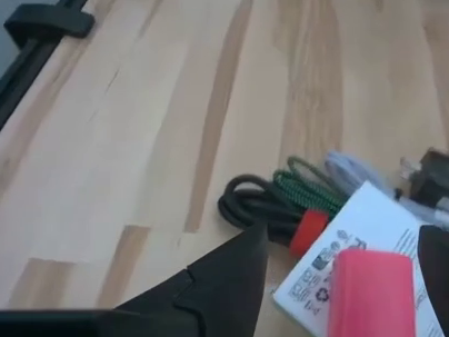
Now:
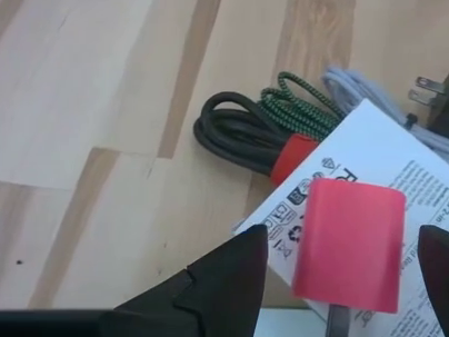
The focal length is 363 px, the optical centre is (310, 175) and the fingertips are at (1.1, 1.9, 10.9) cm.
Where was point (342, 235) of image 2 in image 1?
[369, 293]
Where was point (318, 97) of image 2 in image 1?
[320, 176]
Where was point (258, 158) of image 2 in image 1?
[278, 231]
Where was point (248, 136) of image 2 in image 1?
[267, 212]
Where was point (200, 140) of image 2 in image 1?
[225, 217]
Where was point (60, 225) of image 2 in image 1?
[99, 296]
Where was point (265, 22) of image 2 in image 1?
[269, 113]
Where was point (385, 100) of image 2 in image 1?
[376, 179]
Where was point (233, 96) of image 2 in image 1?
[252, 177]
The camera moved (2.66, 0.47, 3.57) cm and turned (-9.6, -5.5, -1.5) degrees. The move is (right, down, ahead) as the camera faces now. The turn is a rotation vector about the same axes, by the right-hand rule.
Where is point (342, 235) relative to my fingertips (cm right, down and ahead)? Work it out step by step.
In image 1: (369, 293)
Lens distortion: small
Corrected for the turn = (369, 293) rotated by (9.6, 5.5, 1.5) degrees = (400, 232)
Parallax in x = 400 − 342 = 58 px
Pixels from centre = 400 − 310 = 90 px
Depth = (focal length × move right − pixels from centre × move ahead) / parallax = (363 × 2.66 − 90 × 3.57) / 58 = (965.58 − 321.3) / 58 = 644.28 / 58 = 11.1 cm
Right of the camera = (x − centre x) × depth / focal length = (342 − 310) × 11.1 / 363 = 1.0 cm
Down from the camera = (y − centre y) × depth / focal length = (235 − 175) × 11.1 / 363 = 1.8 cm
Offset = (right, down, depth) − fingertips = (1.0, 1.8, 11.1) − (1.1, 1.9, 10.9) = (-0.1, -0.1, 0.2) cm
Between the fingers? yes
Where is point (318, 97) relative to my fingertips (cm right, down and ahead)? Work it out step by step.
In image 1: (320, 176)
Lens distortion: small
Corrected for the turn = (320, 176) rotated by (9.6, 5.5, 1.5) degrees = (356, 115)
Parallax in x = 356 − 318 = 38 px
Pixels from centre = 356 − 310 = 46 px
Depth = (focal length × move right − pixels from centre × move ahead) / parallax = (363 × 2.66 − 46 × 3.57) / 38 = (965.58 − 164.22) / 38 = 801.36 / 38 = 21.1 cm
Right of the camera = (x − centre x) × depth / focal length = (318 − 310) × 21.1 / 363 = 0.5 cm
Down from the camera = (y − centre y) × depth / focal length = (97 − 175) × 21.1 / 363 = -4.5 cm
Offset = (right, down, depth) − fingertips = (0.5, -4.5, 21.1) − (1.1, 1.9, 10.9) = (-0.6, -6.4, 10.2) cm
Between the fingers? no
